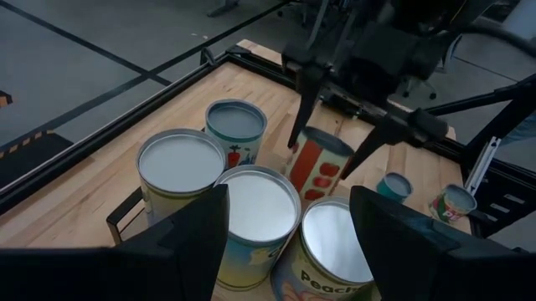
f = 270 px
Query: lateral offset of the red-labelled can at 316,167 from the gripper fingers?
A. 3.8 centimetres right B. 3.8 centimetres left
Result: A
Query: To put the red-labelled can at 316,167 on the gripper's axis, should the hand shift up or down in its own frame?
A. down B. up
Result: A
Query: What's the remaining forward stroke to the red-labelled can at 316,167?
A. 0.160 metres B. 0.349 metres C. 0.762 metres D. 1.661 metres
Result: A
